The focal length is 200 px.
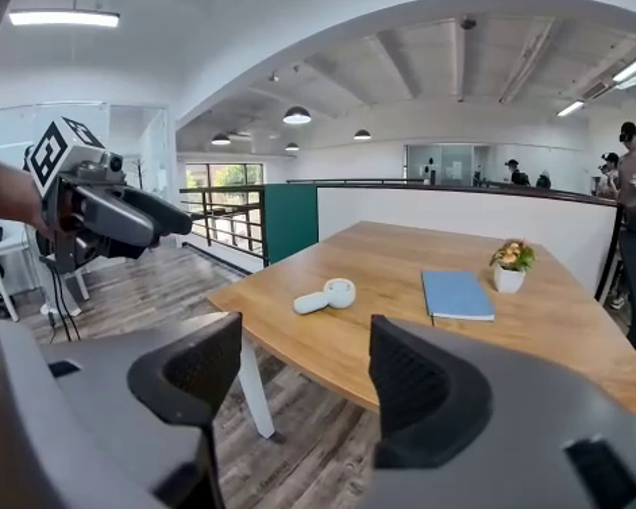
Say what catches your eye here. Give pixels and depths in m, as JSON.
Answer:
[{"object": "fan", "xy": [327, 296], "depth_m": 0.467}]

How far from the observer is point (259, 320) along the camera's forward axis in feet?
1.407

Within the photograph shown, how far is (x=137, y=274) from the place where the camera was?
7.084ft

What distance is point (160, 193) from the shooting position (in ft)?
10.048

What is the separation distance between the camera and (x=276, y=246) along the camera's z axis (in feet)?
6.280

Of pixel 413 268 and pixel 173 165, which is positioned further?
pixel 173 165

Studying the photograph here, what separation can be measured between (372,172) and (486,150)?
11.160 ft

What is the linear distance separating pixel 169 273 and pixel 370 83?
5608mm

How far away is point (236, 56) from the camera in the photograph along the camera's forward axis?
56.90 inches

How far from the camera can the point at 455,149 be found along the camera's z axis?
4674 mm

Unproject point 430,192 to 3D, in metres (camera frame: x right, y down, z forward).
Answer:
(0.609, -0.316, 0.987)

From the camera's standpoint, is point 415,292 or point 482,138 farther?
point 482,138

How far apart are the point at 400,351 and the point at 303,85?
5.423 meters

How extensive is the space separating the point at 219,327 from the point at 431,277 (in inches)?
23.64

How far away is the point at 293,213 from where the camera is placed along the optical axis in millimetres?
1639

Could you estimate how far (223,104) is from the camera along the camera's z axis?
4103mm

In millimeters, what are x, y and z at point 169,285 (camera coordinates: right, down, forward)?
(-1651, 407, 2011)

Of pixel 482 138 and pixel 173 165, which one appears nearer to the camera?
pixel 173 165
